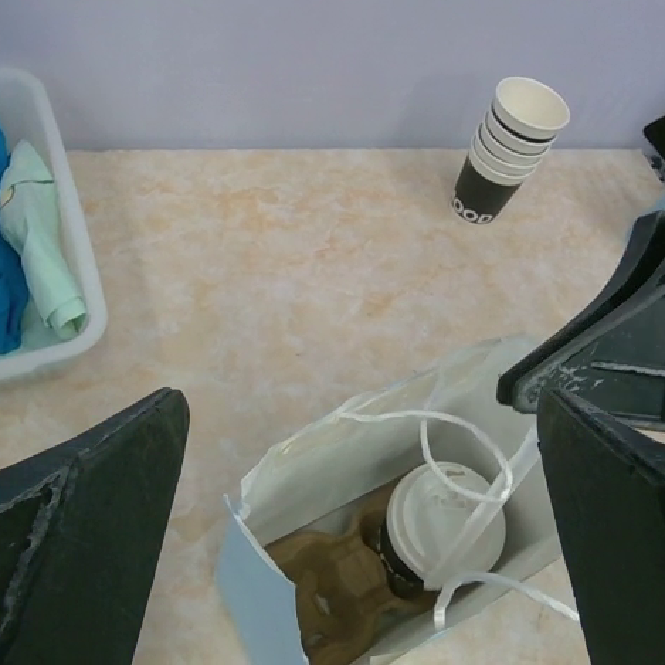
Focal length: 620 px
Prompt: I need to line up with the brown pulp carrier @ column 316, row 587. How far sideways? [centimeters]
Response: Approximately 3.8 cm left.

Prompt: What is the distance between the camera and the brown pulp carrier @ column 316, row 587? [centimeters]
Response: It's roughly 52.5 cm from the lens.

